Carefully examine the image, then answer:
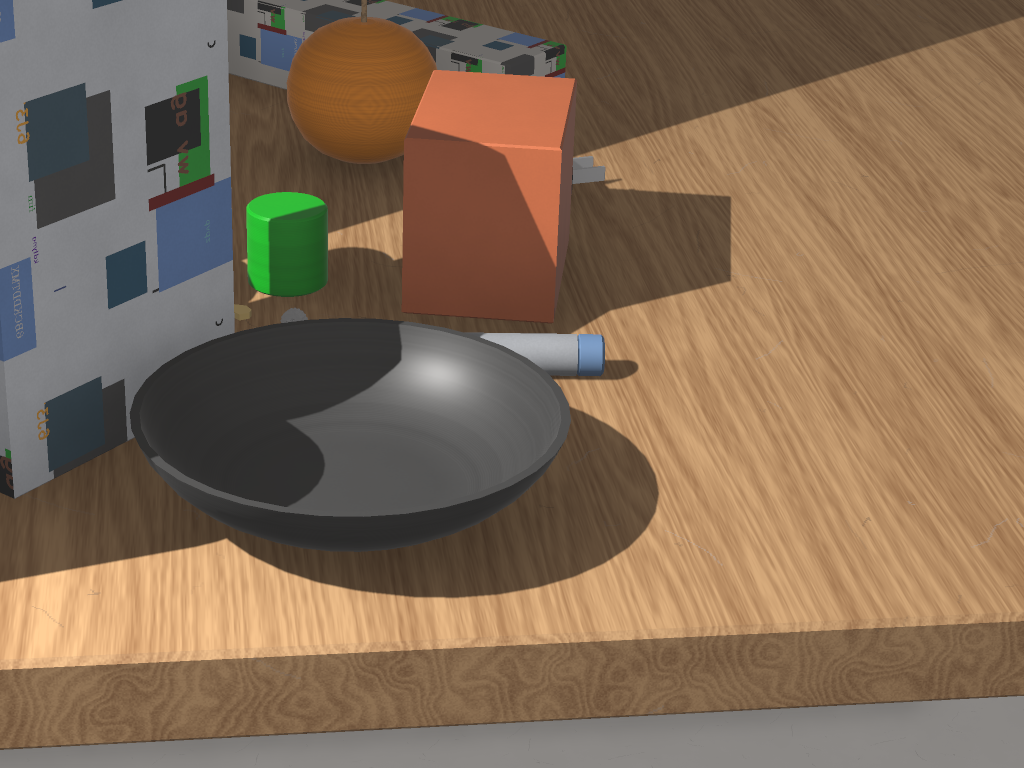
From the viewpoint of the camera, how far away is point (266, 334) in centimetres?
70.9

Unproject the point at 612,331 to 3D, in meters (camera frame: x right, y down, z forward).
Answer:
(0.038, -0.020, 0.793)

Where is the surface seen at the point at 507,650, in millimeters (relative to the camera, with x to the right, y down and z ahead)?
(-1, 76, 603)

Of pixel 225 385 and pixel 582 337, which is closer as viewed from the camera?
pixel 225 385

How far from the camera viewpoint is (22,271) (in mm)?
637

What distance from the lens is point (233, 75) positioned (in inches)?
41.43

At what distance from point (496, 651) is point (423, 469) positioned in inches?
3.79

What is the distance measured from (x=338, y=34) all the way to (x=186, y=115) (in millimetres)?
248

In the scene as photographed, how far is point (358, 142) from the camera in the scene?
0.918m

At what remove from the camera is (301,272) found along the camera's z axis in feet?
2.648

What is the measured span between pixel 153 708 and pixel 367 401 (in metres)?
0.153

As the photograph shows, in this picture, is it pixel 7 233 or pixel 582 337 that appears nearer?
pixel 7 233

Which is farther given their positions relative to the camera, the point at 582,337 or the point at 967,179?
the point at 967,179

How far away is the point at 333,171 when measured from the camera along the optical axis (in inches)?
36.83

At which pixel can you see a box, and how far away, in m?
(488,196), 0.777 m

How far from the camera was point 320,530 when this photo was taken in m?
0.604

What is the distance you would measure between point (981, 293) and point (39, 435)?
0.380 m

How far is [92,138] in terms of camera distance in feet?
2.120
